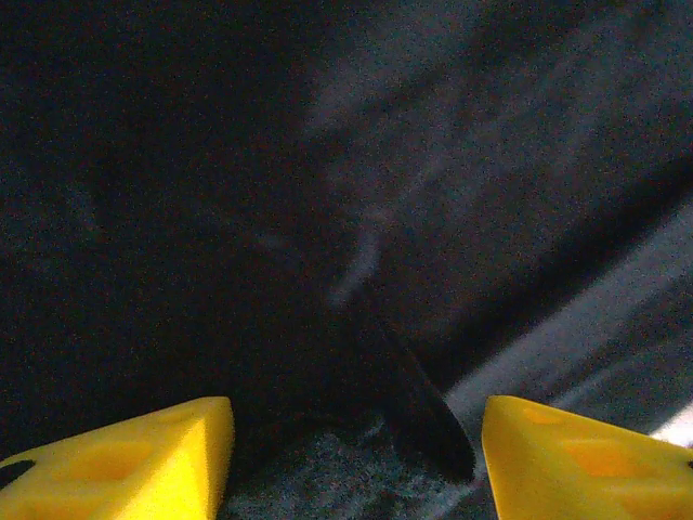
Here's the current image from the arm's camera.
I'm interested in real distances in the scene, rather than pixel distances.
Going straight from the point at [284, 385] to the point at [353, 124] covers 0.06m.
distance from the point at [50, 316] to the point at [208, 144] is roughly 0.04m
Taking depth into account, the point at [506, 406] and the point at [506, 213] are 0.05m apart.
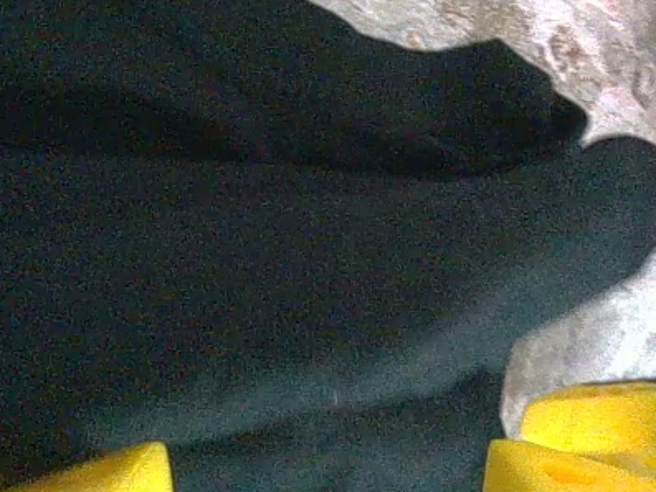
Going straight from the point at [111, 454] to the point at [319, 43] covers 0.12m.
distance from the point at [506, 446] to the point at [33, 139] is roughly 0.11m
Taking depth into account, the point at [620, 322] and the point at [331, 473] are 0.24m apart.
